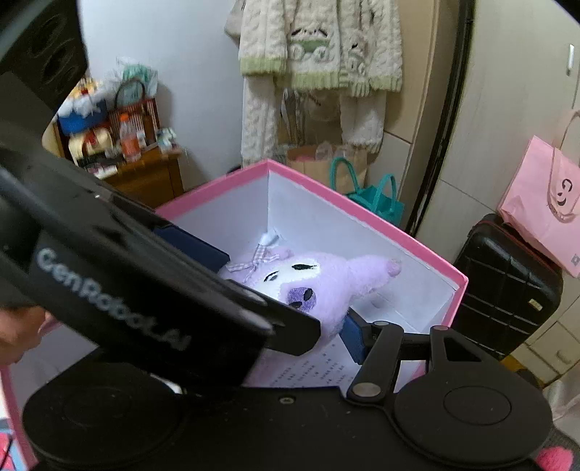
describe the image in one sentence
A black gripper reaches over a white, pink-edged bin holding a pale purple plush, with knitted garments, bags and a cluttered piece of wooden furniture in the background.

What's the distance to the point at column 87, row 321 from the camera position? Answer in cm. Just the number.
4.2

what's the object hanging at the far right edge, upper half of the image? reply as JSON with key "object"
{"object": "pink bag"}

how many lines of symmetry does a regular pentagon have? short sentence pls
A regular pentagon has five lines of symmetry.

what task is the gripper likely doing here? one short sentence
It looks like it's picking up or placing a pale purple plush toy in a white bin with pink edges.

